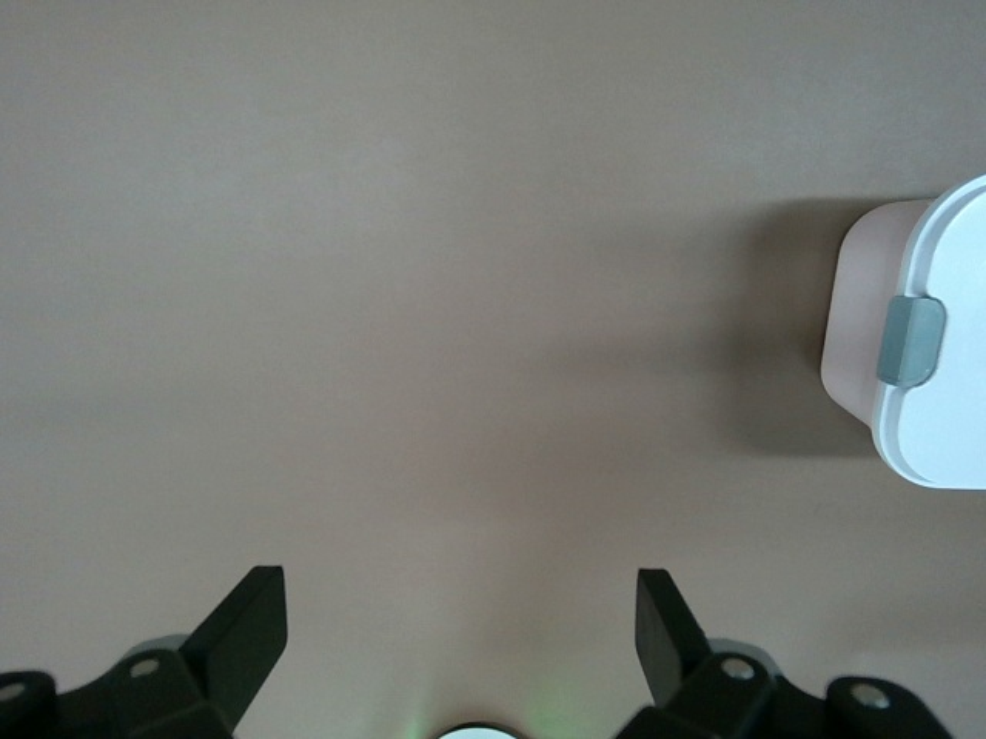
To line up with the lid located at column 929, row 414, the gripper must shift right.
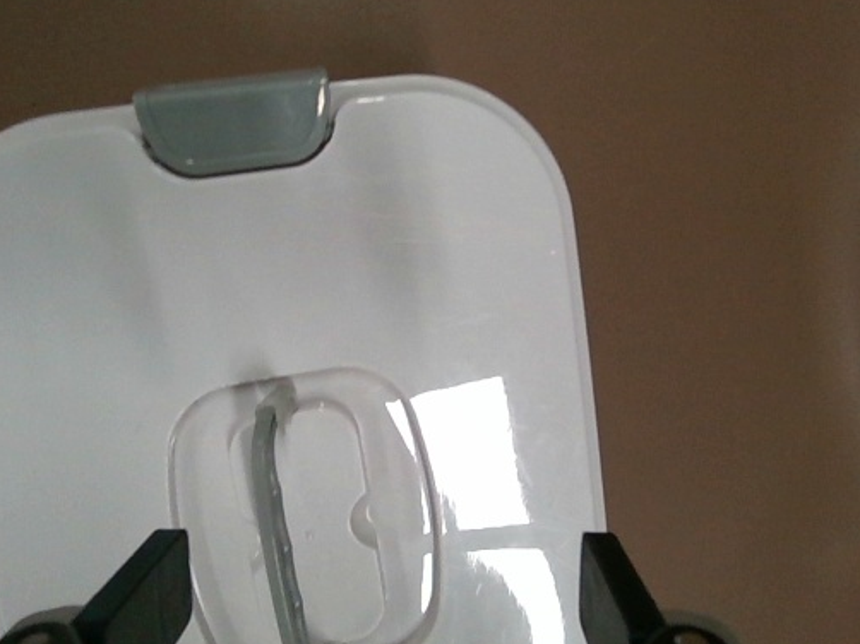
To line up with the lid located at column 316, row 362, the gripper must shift left.
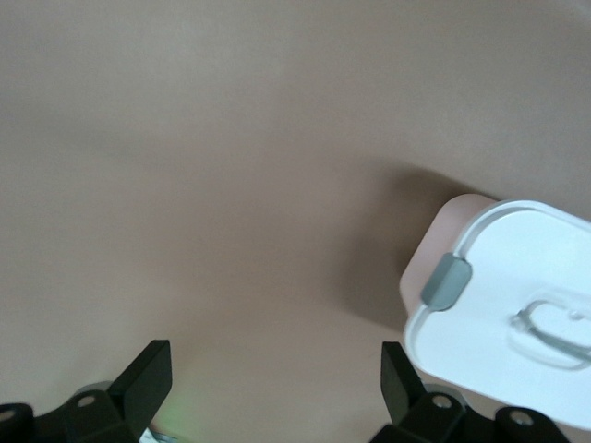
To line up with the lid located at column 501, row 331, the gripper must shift right.
